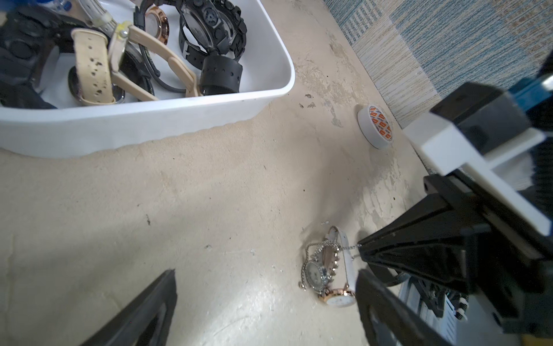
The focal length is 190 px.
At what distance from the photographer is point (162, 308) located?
0.079 m

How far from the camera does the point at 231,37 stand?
212 millimetres

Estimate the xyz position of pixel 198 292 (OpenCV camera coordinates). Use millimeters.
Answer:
(-50, 85, 141)

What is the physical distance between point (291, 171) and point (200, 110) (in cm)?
13.5

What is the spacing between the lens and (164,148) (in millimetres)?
166

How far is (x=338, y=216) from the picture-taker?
0.256 m

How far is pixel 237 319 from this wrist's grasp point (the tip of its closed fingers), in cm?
8.2

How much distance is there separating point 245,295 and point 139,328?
10.7 cm

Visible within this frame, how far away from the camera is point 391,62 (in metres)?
0.539

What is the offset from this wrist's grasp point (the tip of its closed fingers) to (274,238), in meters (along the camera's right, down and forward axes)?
(0.007, 0.015, 0.096)

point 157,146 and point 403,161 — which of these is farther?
point 403,161

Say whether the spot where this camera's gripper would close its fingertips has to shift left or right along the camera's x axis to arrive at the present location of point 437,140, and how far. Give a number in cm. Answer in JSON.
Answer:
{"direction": "right", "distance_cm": 10.4}

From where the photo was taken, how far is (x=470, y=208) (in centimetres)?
15.1

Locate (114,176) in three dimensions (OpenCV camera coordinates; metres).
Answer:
(-0.110, 0.006, 0.139)

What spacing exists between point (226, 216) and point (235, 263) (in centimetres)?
3.7

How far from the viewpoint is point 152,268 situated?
0.132 meters

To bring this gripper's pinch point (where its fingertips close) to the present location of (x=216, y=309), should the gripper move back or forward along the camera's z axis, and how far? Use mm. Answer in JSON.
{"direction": "forward", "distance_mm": 48}

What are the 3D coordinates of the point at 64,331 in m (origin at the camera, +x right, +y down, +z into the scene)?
(-0.107, 0.081, 0.102)

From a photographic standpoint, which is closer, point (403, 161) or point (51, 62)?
point (51, 62)

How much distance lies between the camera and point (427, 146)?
0.398 ft

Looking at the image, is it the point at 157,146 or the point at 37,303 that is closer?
the point at 37,303

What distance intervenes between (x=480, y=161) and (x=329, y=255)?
139 millimetres

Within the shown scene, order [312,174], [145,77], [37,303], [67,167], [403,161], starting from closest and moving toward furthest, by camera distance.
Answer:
1. [37,303]
2. [67,167]
3. [145,77]
4. [312,174]
5. [403,161]

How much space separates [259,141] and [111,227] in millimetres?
152

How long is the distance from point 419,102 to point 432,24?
0.556 feet

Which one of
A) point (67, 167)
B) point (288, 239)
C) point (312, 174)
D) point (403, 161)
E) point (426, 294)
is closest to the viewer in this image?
point (67, 167)

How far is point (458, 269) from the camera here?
160 millimetres
